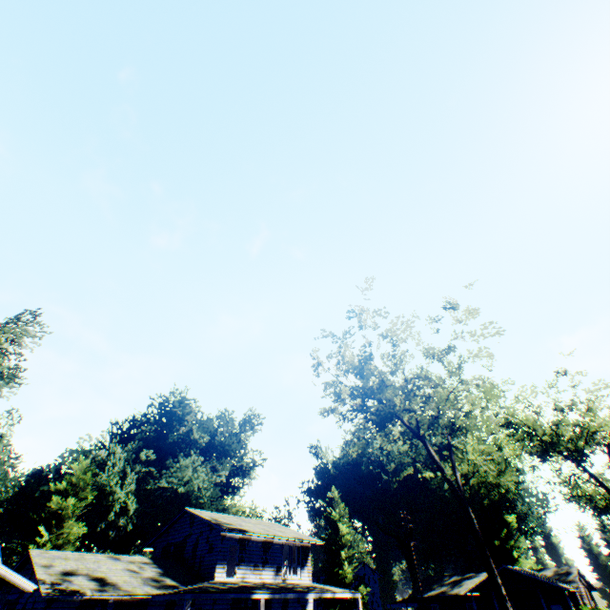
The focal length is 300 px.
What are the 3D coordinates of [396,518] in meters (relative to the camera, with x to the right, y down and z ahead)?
(17.78, 41.37, 58.97)

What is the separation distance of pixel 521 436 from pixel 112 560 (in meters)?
48.9

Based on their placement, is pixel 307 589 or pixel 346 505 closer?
pixel 307 589

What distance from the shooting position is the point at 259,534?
24.2m

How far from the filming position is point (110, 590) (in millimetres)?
16641

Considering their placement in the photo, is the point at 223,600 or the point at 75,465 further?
the point at 75,465

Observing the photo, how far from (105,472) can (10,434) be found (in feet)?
203

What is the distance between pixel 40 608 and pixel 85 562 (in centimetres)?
418

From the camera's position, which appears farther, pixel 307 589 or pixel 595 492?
pixel 595 492

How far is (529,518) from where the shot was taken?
64.6 metres

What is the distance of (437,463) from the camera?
22469 millimetres

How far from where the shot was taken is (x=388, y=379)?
24.7 m

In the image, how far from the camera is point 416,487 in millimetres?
61000

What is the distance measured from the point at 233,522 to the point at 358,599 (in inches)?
446

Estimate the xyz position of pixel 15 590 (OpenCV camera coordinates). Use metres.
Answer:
(-10.22, 10.08, 10.77)

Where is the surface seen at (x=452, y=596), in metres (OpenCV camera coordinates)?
(20.32, 40.19, 42.09)

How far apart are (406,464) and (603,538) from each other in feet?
205

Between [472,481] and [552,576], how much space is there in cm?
3154

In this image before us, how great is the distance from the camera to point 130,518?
34.5 metres

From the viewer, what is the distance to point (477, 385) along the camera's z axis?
2039cm

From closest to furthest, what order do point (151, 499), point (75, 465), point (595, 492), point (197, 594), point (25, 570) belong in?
point (197, 594)
point (25, 570)
point (75, 465)
point (151, 499)
point (595, 492)

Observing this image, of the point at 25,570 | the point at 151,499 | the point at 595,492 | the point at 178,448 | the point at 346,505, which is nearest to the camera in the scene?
the point at 25,570

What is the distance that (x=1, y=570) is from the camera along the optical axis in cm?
990
